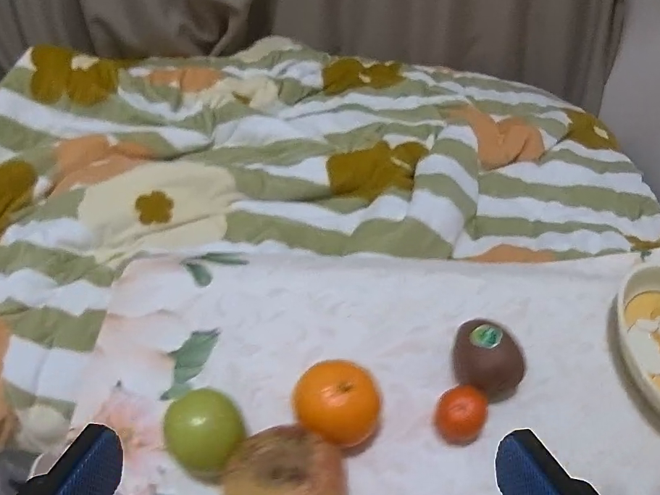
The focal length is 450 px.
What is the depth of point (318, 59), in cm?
109.8
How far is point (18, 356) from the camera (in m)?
0.54
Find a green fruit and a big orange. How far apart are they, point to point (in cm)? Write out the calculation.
Green fruit: pixel (203, 429), depth: about 25.4 cm
Big orange: pixel (336, 393), depth: about 27.0 cm
Offset across the image: about 8.2 cm
Depth offset = 27.0 - 25.4 = 1.6 cm
Distance = sqrt(offset across the image^2 + depth offset^2) = sqrt(8.2^2 + 1.6^2) = 8.4 cm
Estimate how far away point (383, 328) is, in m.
0.36
